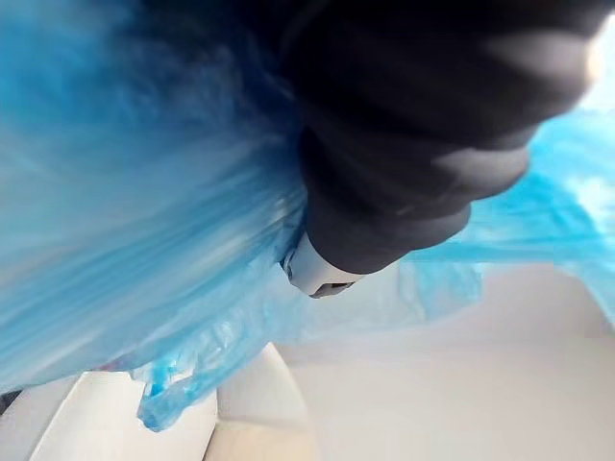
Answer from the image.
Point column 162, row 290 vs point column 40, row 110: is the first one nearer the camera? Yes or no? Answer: no
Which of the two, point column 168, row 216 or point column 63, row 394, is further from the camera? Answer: point column 63, row 394
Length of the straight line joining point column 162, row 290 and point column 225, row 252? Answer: 26 millimeters
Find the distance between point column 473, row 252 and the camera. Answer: 108 millimeters
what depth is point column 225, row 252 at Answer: 111 millimeters
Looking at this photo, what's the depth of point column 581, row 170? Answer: 91 millimeters
